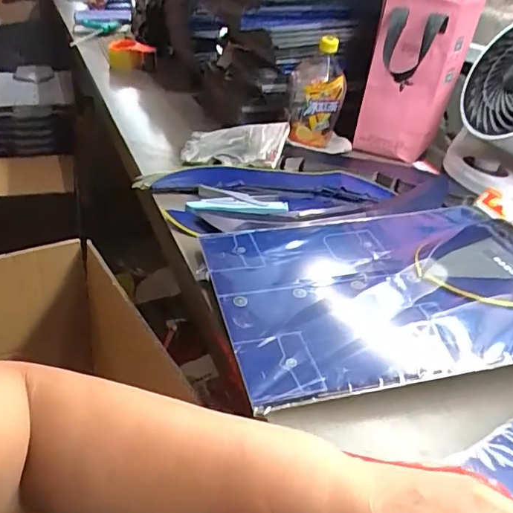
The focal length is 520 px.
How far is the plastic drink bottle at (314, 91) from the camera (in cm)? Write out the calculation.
Edge pixels: (324, 35), (315, 149)
Actual size ≈ 21.6 cm
Size in pixels = sqrt((324 - 315)^2 + (149 - 35)^2) = 114 px
Distance = focal length * actual size / size in pixels = 520 * 21.6 / 114 = 98.5 cm
